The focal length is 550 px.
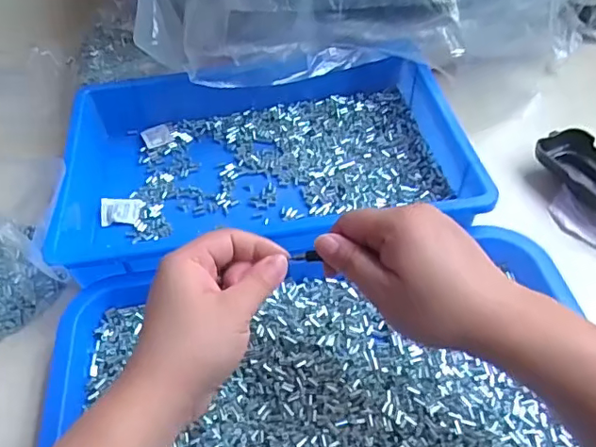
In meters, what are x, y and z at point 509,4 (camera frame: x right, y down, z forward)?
(0.219, -0.228, 0.585)

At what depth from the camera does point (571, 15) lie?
66.0 centimetres

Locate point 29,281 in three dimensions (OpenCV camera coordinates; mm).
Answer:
(-233, 50, 460)

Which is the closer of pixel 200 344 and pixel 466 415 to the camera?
pixel 200 344

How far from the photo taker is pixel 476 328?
283 millimetres

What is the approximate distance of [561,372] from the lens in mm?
273

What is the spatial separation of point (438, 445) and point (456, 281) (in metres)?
0.13

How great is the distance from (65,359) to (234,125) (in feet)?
1.04

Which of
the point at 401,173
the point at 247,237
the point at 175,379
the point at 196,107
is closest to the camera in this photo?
the point at 175,379

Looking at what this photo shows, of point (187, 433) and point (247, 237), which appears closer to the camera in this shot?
point (247, 237)

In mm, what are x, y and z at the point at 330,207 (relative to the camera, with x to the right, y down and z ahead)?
(30, -15, 517)

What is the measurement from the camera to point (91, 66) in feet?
2.02

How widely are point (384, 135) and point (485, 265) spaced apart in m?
0.30

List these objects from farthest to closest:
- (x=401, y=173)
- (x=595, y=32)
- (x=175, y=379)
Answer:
(x=595, y=32), (x=401, y=173), (x=175, y=379)

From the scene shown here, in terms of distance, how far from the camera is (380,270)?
0.30m

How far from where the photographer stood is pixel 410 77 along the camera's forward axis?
59.9 cm

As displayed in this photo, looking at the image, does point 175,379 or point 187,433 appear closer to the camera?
point 175,379

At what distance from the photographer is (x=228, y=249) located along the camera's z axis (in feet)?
1.06

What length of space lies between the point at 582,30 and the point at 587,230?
0.31 metres

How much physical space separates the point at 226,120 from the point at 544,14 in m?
0.36

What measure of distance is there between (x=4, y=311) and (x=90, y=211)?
12.7 cm

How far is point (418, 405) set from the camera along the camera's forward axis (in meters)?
0.38

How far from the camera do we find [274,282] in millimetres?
320
